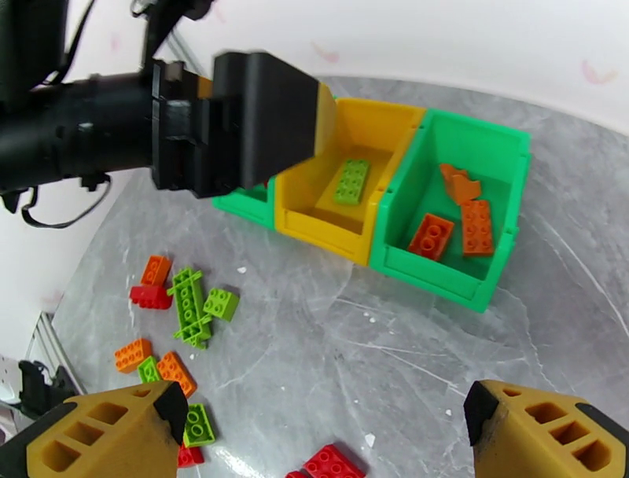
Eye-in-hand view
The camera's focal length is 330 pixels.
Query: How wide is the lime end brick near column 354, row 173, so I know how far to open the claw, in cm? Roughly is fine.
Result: That'd be about 3 centimeters.
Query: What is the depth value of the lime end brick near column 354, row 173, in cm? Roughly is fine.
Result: 40 centimeters.
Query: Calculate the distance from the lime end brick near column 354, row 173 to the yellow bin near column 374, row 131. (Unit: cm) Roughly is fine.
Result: I get 6 centimeters.
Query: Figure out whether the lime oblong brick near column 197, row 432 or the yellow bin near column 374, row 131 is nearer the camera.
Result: The lime oblong brick is closer to the camera.
